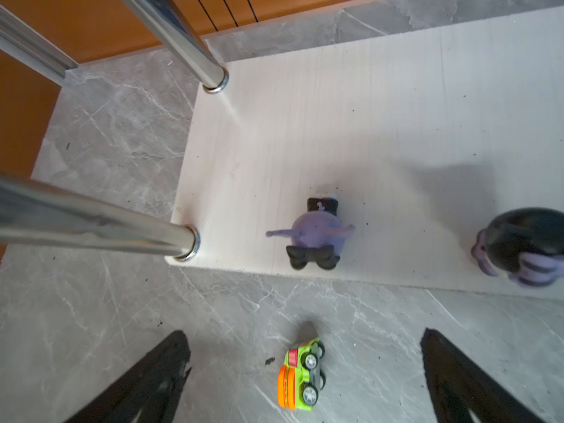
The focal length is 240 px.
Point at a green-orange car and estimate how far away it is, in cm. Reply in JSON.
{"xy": [303, 374], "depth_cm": 19.6}
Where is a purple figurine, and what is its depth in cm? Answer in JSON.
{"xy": [315, 234], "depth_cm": 14.4}
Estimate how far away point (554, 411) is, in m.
0.172
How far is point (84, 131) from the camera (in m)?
0.393
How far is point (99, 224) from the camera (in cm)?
13.6
